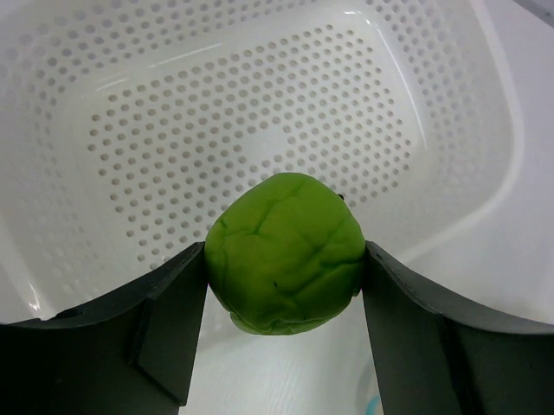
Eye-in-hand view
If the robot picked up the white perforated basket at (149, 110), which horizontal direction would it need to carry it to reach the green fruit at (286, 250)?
Right
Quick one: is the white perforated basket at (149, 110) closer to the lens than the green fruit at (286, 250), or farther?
Farther
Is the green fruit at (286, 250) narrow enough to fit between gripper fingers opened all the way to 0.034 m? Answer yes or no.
No
